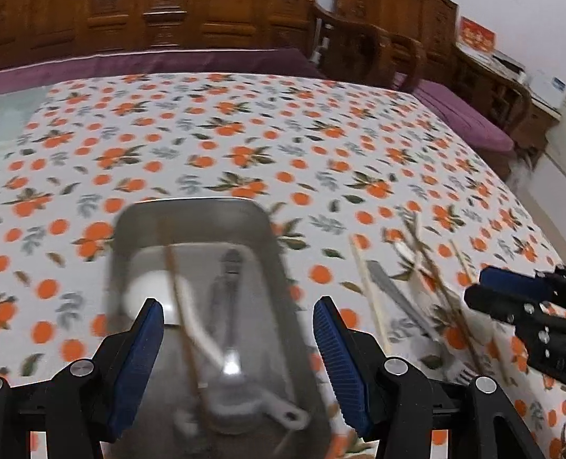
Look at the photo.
Estimate how far from the lens the brown chopstick near (180, 313) is. Use mm.
Answer:
218 millimetres
Estimate how far from the lens point (58, 330) is. Use mm.
Answer:
199 millimetres
Estimate how far from the lens point (25, 179) is. Use mm.
Answer:
298 millimetres
Estimate how far from the lens the metal spoon near (229, 365) is. Use mm.
Answer:
217 millimetres
Estimate how far from the lens the metal tray near (271, 286) is. Use mm.
Answer:
261 millimetres
Estimate how far from the lens point (162, 121) is. Use mm.
Answer:
432 millimetres
Which lies at a shorter distance from the camera: point (428, 197) or point (196, 276)?
Answer:
Point (196, 276)
Nearer to camera: point (149, 396), or point (141, 216)?
Answer:
Point (149, 396)
